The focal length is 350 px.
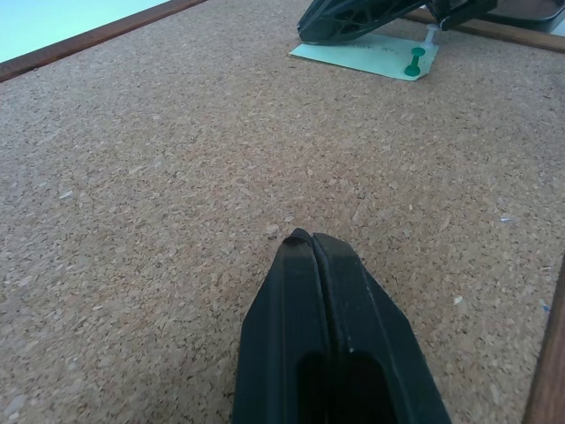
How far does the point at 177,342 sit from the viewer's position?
0.091 metres

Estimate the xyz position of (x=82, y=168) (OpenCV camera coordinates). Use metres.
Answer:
(-0.079, -0.019, 0.137)

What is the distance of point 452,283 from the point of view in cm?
10.1

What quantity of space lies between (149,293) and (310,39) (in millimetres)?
174

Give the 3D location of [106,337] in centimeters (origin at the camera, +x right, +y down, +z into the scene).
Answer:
(-4.7, 3.3, 9.2)

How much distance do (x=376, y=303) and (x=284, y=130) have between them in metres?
0.100

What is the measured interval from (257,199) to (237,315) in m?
0.044

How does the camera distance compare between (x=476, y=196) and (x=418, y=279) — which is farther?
(x=476, y=196)

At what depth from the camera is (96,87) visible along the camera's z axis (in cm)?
17.9

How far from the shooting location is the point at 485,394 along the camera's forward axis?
8.2 cm

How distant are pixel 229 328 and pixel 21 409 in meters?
0.051

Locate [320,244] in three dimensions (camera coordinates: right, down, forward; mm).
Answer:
(10, 7, 92)

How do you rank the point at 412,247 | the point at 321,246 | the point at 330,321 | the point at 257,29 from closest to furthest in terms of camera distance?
the point at 330,321, the point at 321,246, the point at 412,247, the point at 257,29

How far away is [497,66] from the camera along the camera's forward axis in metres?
0.188

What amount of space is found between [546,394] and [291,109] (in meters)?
0.135

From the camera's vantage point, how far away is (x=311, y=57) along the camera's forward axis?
196mm

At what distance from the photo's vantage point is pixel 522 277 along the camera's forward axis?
0.102 m

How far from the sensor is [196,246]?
11.1 cm

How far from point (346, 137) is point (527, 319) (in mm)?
91

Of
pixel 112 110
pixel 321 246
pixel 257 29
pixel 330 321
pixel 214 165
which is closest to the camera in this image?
pixel 330 321

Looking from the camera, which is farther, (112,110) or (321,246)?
(112,110)

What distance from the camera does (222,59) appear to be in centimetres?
19.8

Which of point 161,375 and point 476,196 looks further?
point 476,196
